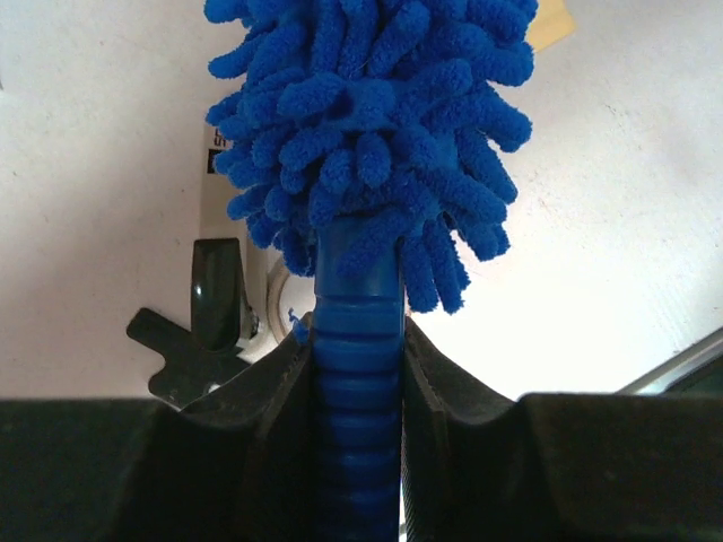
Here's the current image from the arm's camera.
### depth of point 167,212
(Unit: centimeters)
29.6cm

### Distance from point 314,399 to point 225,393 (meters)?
0.039m

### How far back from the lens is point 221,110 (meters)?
0.120m

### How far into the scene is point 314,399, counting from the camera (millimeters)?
118mm

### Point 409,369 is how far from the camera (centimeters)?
9.9cm

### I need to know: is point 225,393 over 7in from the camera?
No

